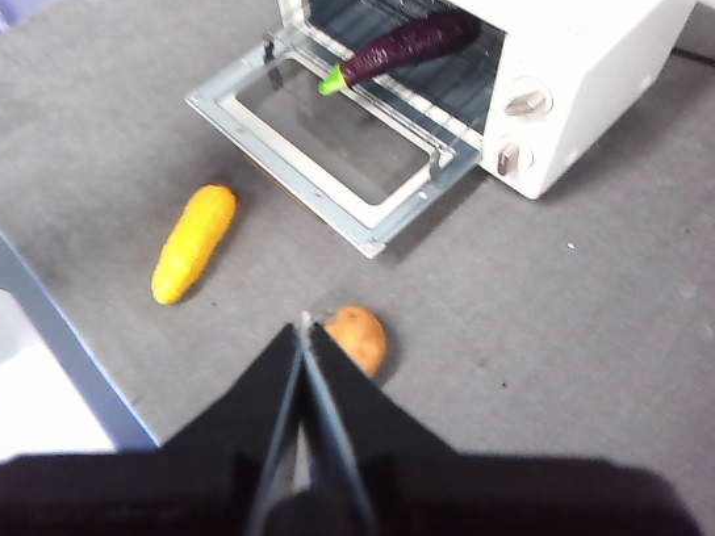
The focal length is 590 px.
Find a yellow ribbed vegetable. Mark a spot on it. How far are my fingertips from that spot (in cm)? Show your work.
Where the fingertips would meet: pixel (304, 337), depth ≈ 13.4 cm
Yellow ribbed vegetable: pixel (205, 221), depth ≈ 59.1 cm
Ahead = object depth − fingertip depth = 59.1 − 13.4 = 45.7 cm
Right of the fingertips ≈ -9.9 cm
Down from the fingertips ≈ -2.8 cm
Straight-line distance = √(ahead² + right² + down²) = √(45.7² + (-9.9)² + (-2.8)²) = 46.8 cm
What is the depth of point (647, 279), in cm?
54.8
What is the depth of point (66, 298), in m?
0.605
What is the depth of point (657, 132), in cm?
62.5
